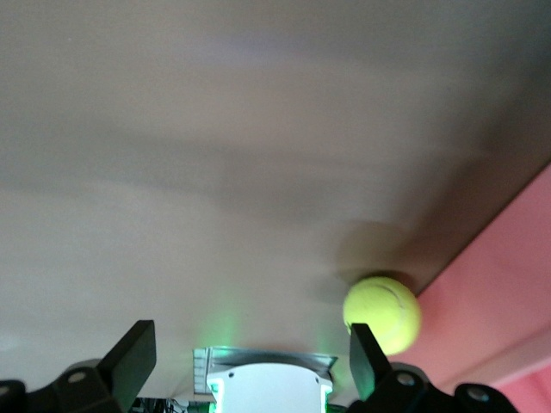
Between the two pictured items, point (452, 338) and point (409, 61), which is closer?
point (409, 61)

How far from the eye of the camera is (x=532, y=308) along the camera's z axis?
200mm

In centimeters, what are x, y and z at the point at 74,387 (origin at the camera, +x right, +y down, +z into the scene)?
(-6.2, 5.5, 10.0)

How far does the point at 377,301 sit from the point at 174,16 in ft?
0.819

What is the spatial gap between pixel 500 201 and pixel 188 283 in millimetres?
262

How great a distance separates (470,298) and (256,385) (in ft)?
0.982

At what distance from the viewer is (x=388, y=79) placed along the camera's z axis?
0.553 ft

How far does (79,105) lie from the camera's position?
0.179 meters

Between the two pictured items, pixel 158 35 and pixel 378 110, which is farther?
pixel 378 110

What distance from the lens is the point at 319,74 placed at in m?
0.167

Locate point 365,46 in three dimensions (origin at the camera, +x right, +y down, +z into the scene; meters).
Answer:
(0.042, -0.077, 0.157)

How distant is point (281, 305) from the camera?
34.2 cm

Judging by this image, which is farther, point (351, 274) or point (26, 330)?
point (26, 330)

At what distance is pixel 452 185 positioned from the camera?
221mm

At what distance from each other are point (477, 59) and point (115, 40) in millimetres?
174

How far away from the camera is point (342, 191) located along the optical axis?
0.739ft

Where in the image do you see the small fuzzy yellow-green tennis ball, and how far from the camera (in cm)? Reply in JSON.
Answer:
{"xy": [383, 314], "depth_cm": 27.7}

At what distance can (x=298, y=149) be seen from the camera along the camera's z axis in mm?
200
